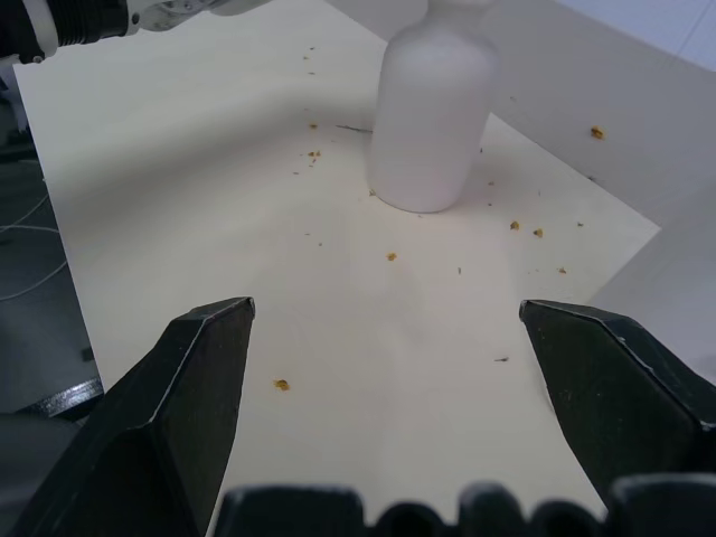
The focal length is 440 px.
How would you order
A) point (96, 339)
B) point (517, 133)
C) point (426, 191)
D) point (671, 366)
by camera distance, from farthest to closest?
point (517, 133)
point (426, 191)
point (96, 339)
point (671, 366)

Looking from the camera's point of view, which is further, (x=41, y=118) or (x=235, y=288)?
(x=41, y=118)

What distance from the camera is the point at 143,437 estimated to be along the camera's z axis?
0.057 m

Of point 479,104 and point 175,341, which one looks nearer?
point 175,341

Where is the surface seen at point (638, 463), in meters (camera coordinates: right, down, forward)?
(0.043, 0.030, 0.066)

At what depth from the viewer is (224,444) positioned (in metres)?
0.079

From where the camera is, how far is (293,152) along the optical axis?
364 millimetres

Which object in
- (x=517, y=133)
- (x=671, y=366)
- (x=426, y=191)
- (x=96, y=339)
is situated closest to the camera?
(x=671, y=366)

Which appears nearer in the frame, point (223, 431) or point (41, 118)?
point (223, 431)

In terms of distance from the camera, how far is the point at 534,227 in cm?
33.7

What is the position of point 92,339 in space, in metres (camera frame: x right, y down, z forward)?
(-0.135, 0.038, 0.226)

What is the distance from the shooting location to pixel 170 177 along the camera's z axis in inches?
12.77

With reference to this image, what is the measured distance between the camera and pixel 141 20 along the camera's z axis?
0.857 feet

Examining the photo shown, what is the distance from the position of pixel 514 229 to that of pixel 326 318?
0.546 ft

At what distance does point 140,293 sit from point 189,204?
0.268ft

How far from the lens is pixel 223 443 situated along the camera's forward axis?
78 mm

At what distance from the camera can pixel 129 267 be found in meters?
0.262

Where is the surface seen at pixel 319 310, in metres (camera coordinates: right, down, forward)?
(-0.020, 0.025, 0.257)

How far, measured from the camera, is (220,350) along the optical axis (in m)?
0.081

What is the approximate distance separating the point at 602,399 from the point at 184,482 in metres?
0.068

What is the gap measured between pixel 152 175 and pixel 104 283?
105 mm

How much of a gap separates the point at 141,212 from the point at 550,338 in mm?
278

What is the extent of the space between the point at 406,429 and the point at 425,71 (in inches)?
7.90
